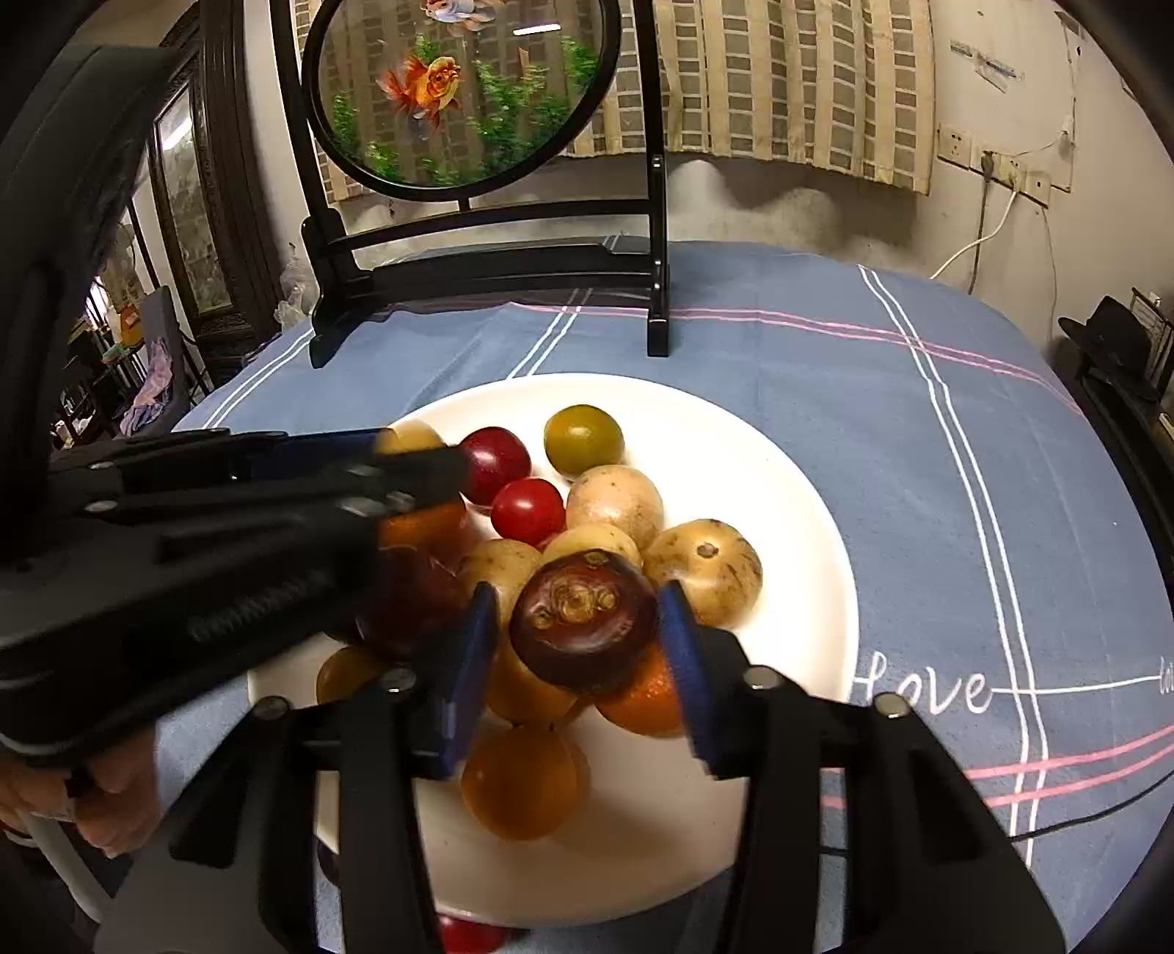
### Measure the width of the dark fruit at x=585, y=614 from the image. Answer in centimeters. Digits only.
3.6

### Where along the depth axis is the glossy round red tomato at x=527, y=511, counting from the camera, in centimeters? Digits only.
18.5

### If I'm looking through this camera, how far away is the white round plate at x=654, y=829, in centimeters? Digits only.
11.3

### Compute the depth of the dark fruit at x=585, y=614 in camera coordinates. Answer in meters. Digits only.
0.113

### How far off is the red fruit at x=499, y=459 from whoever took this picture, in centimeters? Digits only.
20.5

